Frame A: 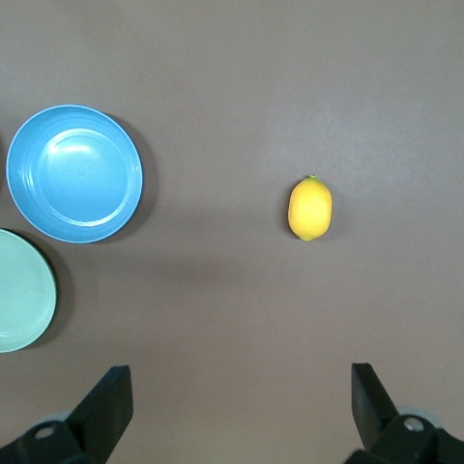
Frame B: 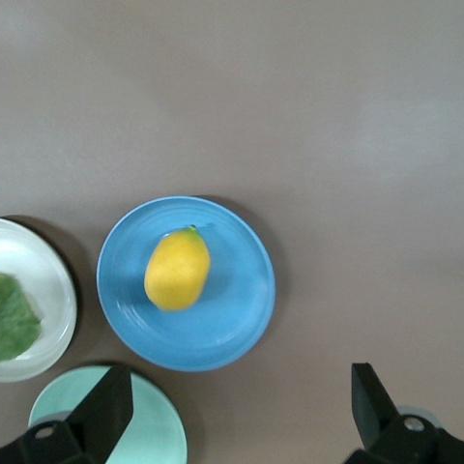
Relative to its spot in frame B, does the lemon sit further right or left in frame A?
right
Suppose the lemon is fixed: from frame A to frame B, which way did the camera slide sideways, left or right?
right
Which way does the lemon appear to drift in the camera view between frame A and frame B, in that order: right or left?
left
